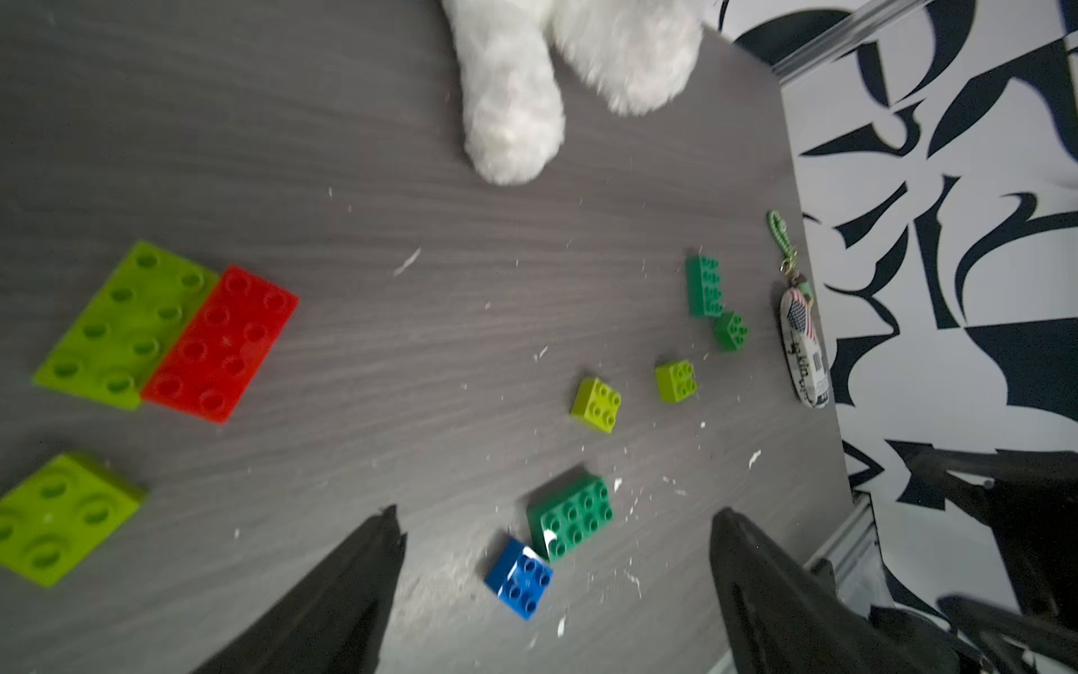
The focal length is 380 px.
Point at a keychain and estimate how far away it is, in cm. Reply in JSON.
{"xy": [795, 310], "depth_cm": 53.1}
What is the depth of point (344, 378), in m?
0.22
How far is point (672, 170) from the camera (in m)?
0.45
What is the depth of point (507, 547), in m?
0.26
